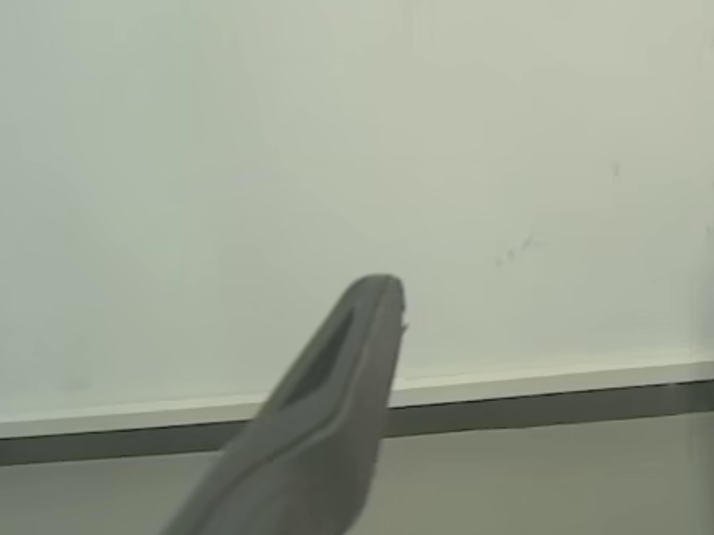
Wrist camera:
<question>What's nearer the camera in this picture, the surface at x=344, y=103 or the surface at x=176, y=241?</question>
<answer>the surface at x=344, y=103</answer>
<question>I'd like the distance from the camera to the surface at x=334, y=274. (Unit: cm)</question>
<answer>78.5 cm</answer>
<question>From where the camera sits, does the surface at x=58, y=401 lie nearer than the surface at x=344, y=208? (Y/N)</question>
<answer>N</answer>
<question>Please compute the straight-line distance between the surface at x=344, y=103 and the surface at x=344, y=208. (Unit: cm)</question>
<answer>9.8 cm</answer>
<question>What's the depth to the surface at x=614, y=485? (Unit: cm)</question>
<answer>71.6 cm</answer>
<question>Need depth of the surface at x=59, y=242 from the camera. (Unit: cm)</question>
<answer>85.8 cm</answer>
